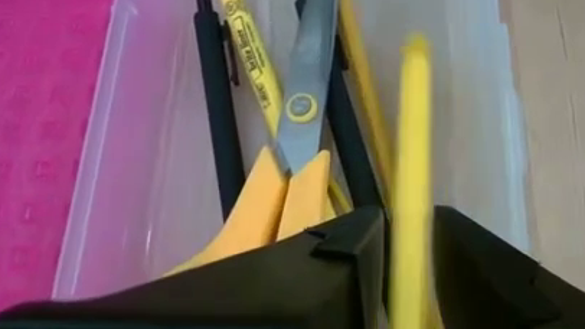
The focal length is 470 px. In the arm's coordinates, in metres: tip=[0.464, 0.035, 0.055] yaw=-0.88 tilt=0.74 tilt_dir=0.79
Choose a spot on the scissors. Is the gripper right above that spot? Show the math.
Scissors: at (281, 202)
Going straight down, the gripper lands at: (402, 264)
Error right in the image ≈ -0.038 m
Error up in the image ≈ 0.017 m
Image right, in the arm's axes = (cos(yaw), sin(yaw)) = (cos(-0.88), sin(-0.88)) = (0.637, -0.771)
Image up, in the arm's axes = (-sin(yaw), cos(yaw)) = (0.771, 0.637)
Move = error right × image right + error up × image up = -0.038 × (0.637, -0.771) + 0.017 × (0.771, 0.637) = (-0.011, 0.040) m
Goal = tip + move = (0.464, 0.035) + (-0.011, 0.040) = (0.453, 0.075) m
Distance to move = √((-0.011)² + 0.040²) = 0.041 m
Lined up (within 0.02 m)? 0.041 ≥ 0.02, so no
